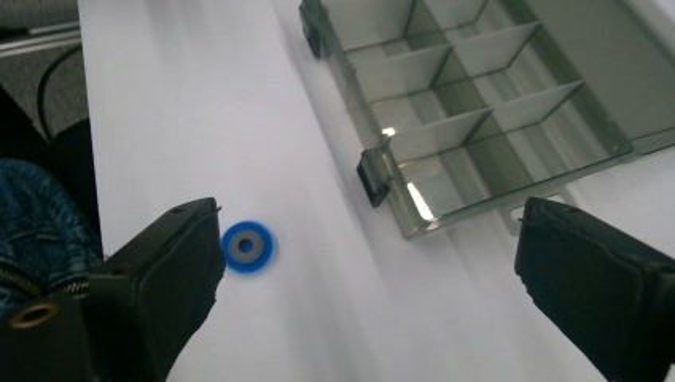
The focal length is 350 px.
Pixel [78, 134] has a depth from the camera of 349 mm.
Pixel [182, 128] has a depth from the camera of 220 mm.
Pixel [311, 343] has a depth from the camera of 178 mm.
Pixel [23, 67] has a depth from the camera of 1019 mm.
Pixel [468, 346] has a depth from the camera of 182 mm.
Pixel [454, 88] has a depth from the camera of 216 mm.
